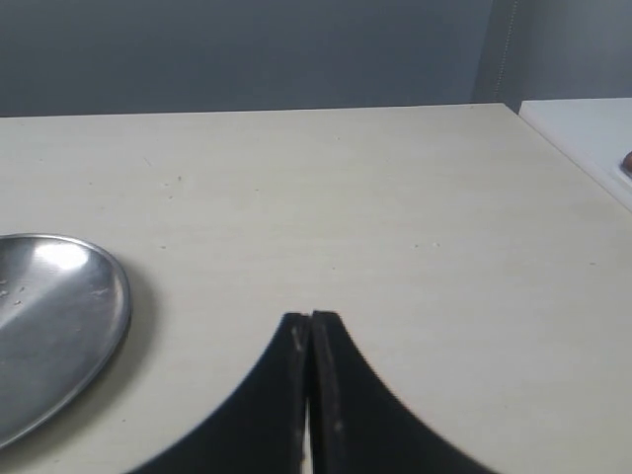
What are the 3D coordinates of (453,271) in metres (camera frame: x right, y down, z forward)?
(0.115, 0.045, 0.402)

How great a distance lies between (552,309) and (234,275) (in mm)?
246

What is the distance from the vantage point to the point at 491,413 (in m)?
0.30

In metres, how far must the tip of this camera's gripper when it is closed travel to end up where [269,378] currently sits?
0.04

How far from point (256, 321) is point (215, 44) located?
617mm

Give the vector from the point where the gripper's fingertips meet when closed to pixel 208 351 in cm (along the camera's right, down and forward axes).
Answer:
(-7.1, 5.9, 20.9)

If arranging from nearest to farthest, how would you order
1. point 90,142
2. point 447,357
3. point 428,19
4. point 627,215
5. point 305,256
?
1. point 447,357
2. point 305,256
3. point 627,215
4. point 90,142
5. point 428,19

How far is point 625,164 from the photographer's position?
0.52 metres

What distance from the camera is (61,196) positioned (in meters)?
0.48

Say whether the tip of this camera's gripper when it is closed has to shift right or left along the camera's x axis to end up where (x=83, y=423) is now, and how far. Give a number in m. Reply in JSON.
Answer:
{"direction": "left", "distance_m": 0.134}

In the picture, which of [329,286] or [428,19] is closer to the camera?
[329,286]

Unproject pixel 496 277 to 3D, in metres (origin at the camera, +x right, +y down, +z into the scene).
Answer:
(0.147, 0.049, 0.396)

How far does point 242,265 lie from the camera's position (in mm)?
403

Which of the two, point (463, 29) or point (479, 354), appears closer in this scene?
point (479, 354)

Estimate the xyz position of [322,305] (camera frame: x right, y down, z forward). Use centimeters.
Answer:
(0.6, 6.7, 36.6)

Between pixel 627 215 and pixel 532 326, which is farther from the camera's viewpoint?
pixel 627 215

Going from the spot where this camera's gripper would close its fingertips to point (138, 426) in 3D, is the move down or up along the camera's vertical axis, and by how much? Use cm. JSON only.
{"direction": "down", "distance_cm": 8.9}

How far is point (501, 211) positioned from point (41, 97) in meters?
0.75

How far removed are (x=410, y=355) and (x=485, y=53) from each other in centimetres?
77.7

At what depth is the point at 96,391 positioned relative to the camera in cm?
30.3

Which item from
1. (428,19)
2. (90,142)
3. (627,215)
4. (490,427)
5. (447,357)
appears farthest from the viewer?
(428,19)

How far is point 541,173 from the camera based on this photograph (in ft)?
1.76

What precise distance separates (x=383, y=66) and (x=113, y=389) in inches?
30.14

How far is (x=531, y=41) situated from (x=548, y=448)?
2.824 ft

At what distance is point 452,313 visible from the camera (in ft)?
1.19

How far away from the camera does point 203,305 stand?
36.5cm

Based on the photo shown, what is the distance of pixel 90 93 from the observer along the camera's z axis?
835 mm
